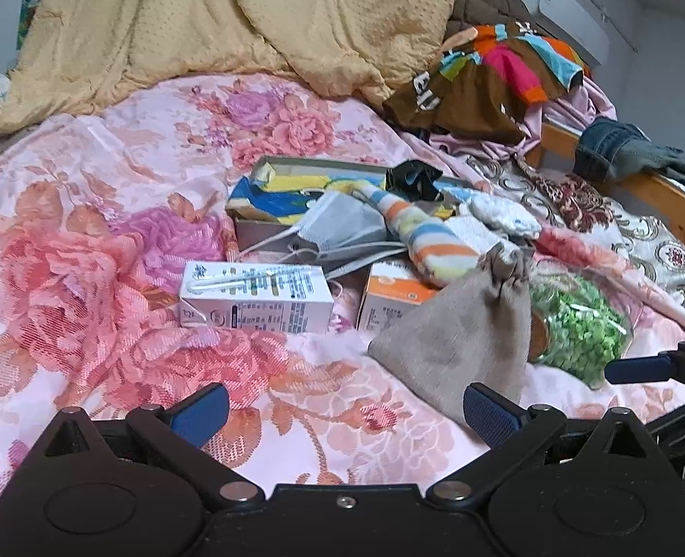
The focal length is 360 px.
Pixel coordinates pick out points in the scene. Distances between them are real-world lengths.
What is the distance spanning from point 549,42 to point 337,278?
2.855 feet

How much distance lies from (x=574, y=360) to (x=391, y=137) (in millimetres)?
617

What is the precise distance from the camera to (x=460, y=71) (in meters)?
0.72

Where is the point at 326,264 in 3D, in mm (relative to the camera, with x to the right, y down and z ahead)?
(-14, -13, 319)

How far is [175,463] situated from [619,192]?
2.485 ft

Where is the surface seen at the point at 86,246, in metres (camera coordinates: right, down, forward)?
(-0.201, -0.028, 0.234)

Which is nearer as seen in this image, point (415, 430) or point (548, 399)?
point (415, 430)

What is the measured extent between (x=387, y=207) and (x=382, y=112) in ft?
1.85

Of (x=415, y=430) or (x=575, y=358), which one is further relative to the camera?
(x=575, y=358)

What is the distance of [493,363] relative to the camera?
237mm

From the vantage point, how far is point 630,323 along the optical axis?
0.921 ft

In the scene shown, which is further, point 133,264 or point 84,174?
point 84,174

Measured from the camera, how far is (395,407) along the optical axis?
0.21 m

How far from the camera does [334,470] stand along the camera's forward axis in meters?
0.17

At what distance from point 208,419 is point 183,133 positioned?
2.000 feet

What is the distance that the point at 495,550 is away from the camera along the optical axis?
4.1 cm

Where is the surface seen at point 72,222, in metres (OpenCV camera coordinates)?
(-0.234, -0.052, 0.250)

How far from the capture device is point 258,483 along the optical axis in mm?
154

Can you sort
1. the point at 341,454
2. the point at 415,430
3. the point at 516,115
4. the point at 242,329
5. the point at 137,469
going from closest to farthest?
the point at 137,469 < the point at 341,454 < the point at 415,430 < the point at 242,329 < the point at 516,115

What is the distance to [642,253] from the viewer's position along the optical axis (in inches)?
16.84

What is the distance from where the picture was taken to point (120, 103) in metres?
0.58

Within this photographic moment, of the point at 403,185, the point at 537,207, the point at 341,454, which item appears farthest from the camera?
the point at 537,207

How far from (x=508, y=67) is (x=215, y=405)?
2.788ft
